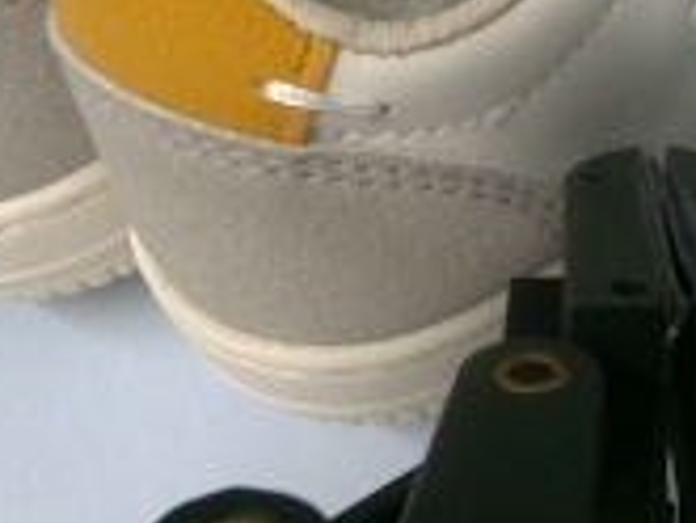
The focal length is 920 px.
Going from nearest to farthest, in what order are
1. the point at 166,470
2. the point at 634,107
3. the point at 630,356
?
the point at 630,356, the point at 634,107, the point at 166,470

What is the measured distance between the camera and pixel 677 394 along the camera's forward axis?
0.255 feet

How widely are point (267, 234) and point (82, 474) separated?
0.06 metres

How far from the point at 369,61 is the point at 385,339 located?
0.109 feet

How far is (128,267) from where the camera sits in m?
0.16

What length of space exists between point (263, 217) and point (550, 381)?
2.00 inches

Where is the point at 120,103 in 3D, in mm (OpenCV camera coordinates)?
(-24, -18, 108)

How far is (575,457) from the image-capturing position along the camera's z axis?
60 mm

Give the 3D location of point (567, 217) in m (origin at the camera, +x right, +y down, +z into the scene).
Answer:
(0.021, -0.004, 0.085)

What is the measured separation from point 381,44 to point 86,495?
9.1 centimetres

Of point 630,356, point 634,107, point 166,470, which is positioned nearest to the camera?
point 630,356

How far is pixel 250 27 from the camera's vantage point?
84 mm

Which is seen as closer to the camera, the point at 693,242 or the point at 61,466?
the point at 693,242

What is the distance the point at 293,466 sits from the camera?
13.2cm

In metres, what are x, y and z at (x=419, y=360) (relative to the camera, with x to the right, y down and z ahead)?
(0.008, 0.011, 0.104)

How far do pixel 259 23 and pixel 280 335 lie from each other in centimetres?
3.6

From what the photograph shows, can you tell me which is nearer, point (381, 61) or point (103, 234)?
point (381, 61)

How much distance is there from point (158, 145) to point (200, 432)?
0.170ft

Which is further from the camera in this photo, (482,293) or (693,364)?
(482,293)

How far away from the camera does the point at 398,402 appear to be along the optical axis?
4.38 inches

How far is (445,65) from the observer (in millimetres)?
84

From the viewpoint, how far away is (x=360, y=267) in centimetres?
9.6

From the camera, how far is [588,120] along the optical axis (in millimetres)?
92
